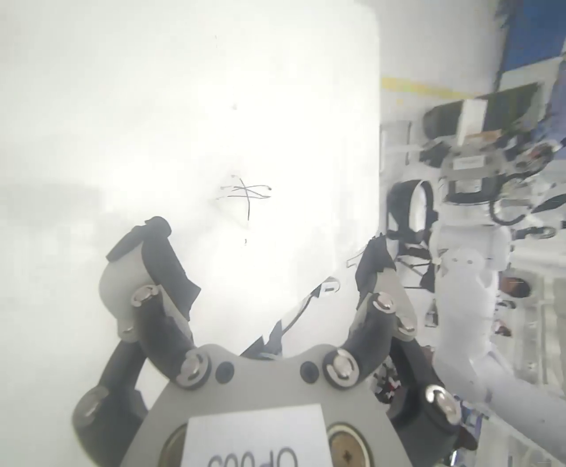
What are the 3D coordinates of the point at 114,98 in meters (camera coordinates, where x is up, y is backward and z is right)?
(0.142, -0.210, -0.168)

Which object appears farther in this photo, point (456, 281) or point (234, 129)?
point (456, 281)

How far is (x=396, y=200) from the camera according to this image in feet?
7.153

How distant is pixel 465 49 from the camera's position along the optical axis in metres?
2.983

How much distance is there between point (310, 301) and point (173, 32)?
1.721 m

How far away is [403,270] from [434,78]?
102.16 inches

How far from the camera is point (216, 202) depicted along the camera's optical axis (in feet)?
0.984

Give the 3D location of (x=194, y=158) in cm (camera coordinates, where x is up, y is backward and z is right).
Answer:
(10.1, -27.0, -10.7)

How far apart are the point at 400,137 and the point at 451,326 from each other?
2.429 m

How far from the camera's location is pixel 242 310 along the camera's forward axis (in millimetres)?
365

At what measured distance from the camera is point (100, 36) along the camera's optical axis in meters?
0.197

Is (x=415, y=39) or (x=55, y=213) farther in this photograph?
(x=415, y=39)

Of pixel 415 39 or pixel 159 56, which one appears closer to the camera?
pixel 159 56

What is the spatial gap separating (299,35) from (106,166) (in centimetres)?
38.2

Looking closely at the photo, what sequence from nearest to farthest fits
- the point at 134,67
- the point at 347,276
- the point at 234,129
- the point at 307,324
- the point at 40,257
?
the point at 40,257, the point at 134,67, the point at 234,129, the point at 307,324, the point at 347,276

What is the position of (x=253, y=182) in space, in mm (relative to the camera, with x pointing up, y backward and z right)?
(84, -337, -33)

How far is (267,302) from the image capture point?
1.330 feet

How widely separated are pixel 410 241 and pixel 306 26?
253.6 cm

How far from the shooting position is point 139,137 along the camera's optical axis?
0.228 metres

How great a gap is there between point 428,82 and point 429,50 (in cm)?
32.3

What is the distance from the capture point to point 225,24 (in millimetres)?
270

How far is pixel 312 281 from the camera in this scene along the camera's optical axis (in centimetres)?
49.3

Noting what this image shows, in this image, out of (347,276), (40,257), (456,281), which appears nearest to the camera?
(40,257)
